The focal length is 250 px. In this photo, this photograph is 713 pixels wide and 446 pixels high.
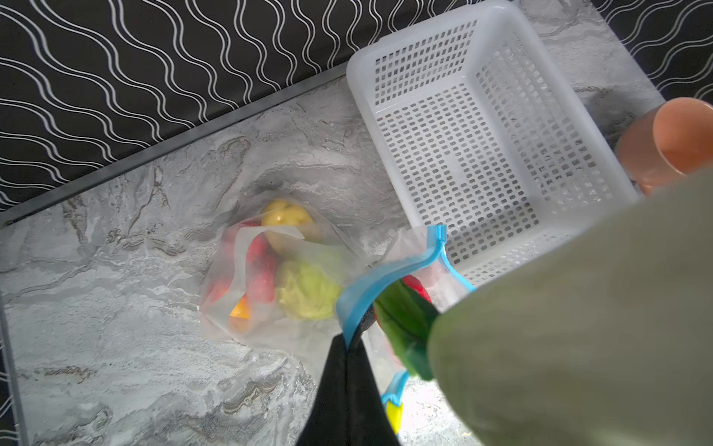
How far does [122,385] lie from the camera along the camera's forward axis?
13.65 inches

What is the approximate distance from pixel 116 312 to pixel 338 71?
50.6 centimetres

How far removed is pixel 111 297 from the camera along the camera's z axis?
0.368 m

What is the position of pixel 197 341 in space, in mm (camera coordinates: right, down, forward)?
(-220, 180, 359)

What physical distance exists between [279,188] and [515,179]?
38.5cm

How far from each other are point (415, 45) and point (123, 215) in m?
0.504

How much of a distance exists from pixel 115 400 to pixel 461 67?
0.699m

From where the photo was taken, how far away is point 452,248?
0.384 metres

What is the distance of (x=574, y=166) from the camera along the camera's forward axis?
1.113 feet

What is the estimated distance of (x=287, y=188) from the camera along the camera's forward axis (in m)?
0.403

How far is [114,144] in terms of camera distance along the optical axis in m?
0.403

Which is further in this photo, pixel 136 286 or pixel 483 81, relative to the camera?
pixel 483 81

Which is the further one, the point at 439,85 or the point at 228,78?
the point at 439,85

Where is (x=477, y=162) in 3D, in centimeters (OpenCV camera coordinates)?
(20.9, -7.0, 41.0)

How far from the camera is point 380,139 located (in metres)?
0.309

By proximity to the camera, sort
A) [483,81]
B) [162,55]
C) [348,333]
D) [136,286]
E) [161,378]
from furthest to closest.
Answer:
[483,81] > [136,286] > [161,378] > [162,55] > [348,333]

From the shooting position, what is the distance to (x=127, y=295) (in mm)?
369

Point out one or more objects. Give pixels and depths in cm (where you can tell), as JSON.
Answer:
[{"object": "green cabbage", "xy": [309, 294]}, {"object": "yellow slider", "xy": [396, 415]}, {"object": "yellow-orange fruit", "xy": [240, 311], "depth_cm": 31.5}, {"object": "white perforated basket", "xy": [385, 51], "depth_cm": 34.0}, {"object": "blue zipper", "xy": [370, 285]}, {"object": "yellow potato", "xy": [286, 218], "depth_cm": 34.9}]
